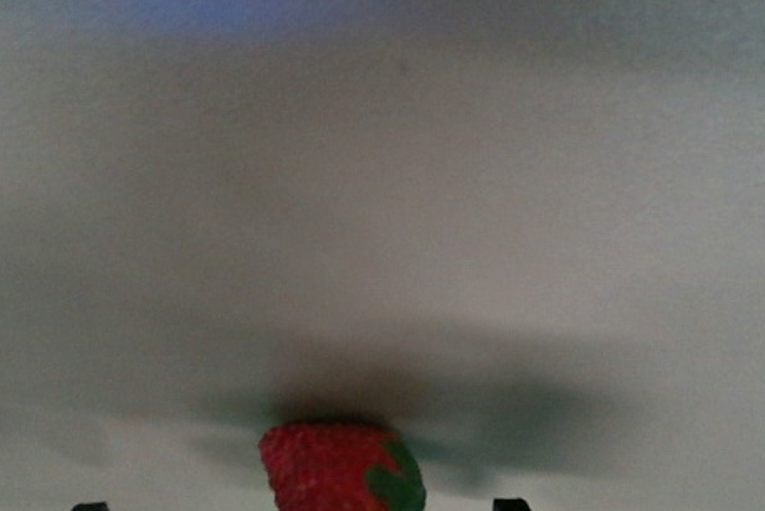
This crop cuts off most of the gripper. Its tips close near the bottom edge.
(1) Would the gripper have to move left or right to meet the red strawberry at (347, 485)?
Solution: Right.
